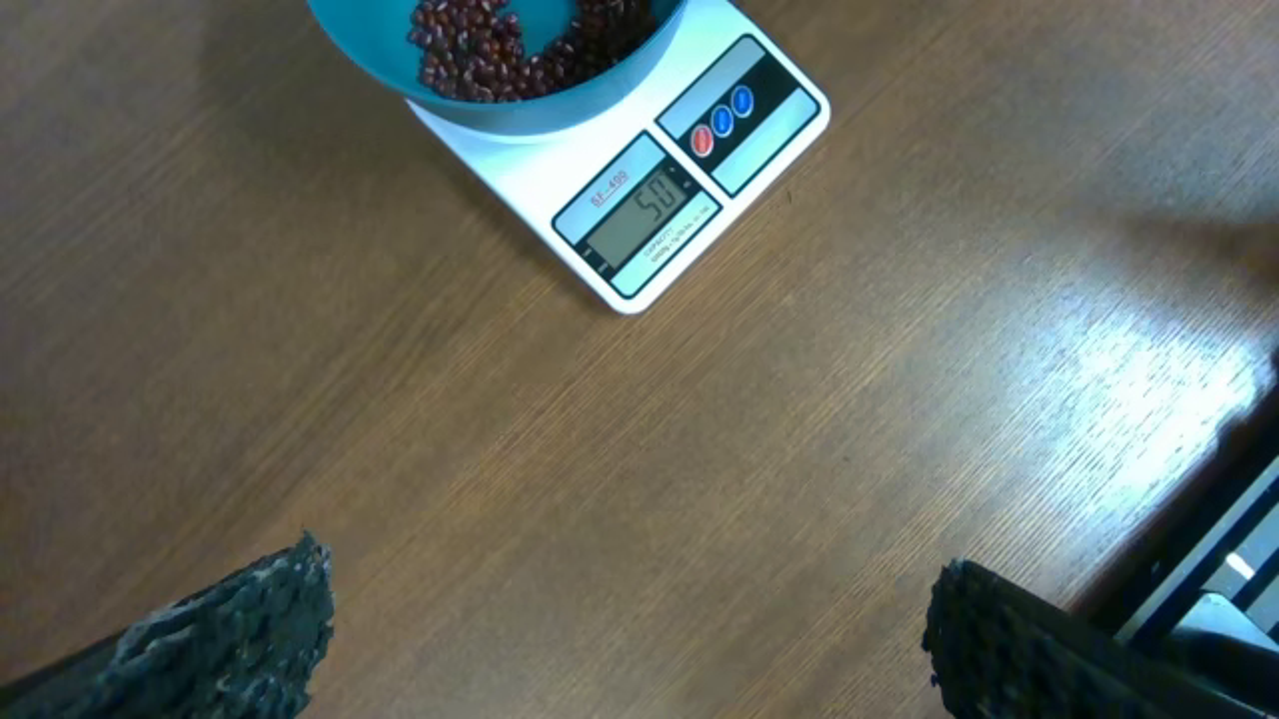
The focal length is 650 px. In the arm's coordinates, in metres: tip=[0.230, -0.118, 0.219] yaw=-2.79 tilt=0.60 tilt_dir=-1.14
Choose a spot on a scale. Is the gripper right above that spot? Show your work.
Scale: pixel (632, 186)
Going straight down, the gripper lands at: (662, 494)
Offset right in the image ≈ -0.015 m
Offset up in the image ≈ 0.151 m
Image right, in the arm's axes = (cos(yaw), sin(yaw)) = (cos(-2.79), sin(-2.79)) = (-0.939, -0.344)
Image up, in the arm's axes = (-sin(yaw), cos(yaw)) = (0.344, -0.939)
Move = offset right × image right + offset up × image up = -0.015 × (-0.939, -0.344) + 0.151 × (0.344, -0.939) = (0.066, -0.137) m
Goal = tip + move = (0.230, -0.118) + (0.066, -0.137) = (0.296, -0.255) m
Distance to move = √(0.066² + (-0.137)²) = 0.152 m
Lined up (within 0.02 m)? 0.152 ≥ 0.02, so no
